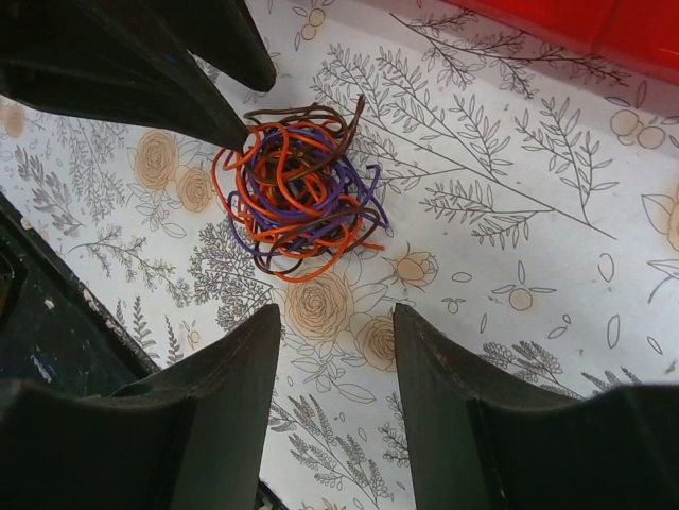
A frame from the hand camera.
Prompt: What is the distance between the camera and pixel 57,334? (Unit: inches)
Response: 13.0 in.

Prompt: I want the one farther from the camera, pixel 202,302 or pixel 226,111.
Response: Pixel 202,302.

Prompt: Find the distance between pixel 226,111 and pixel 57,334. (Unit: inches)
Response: 11.0 in.

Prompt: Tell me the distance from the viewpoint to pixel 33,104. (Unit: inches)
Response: 5.6 in.

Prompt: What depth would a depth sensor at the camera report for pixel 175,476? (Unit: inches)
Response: 2.4 in.

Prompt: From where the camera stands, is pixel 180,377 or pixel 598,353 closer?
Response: Pixel 180,377.

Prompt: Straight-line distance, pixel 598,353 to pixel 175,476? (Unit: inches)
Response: 6.3 in.

